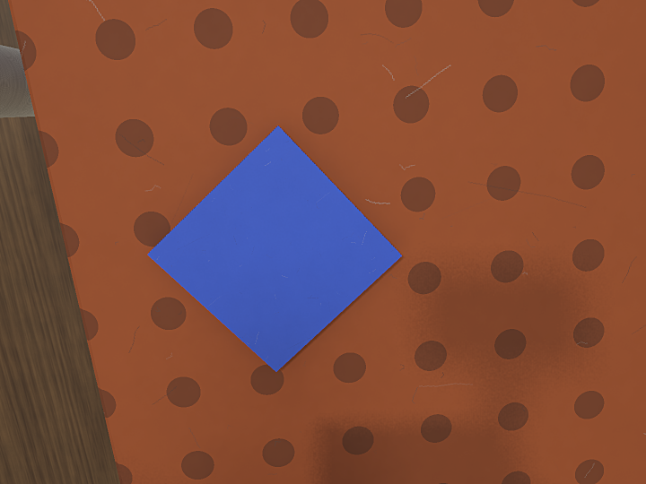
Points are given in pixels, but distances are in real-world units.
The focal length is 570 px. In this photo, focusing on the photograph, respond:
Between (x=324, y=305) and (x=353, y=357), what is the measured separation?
0.033 metres

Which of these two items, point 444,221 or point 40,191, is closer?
point 444,221

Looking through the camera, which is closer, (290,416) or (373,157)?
(373,157)

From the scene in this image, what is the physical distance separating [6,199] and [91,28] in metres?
0.907

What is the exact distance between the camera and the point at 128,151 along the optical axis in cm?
24.1

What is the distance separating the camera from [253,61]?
0.237 meters

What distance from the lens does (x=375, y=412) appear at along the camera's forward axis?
0.280 meters

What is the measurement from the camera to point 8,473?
1.128 meters

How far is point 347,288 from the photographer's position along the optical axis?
0.841 ft

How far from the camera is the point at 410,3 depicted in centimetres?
23.7

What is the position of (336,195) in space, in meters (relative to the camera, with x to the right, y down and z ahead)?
(0.006, -0.020, 0.246)

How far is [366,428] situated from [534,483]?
0.316 ft

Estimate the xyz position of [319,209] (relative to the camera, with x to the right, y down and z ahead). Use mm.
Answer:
(-1, -14, 247)

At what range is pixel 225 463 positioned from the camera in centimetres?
27.9

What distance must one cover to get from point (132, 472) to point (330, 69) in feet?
0.692

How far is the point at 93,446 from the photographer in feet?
3.710
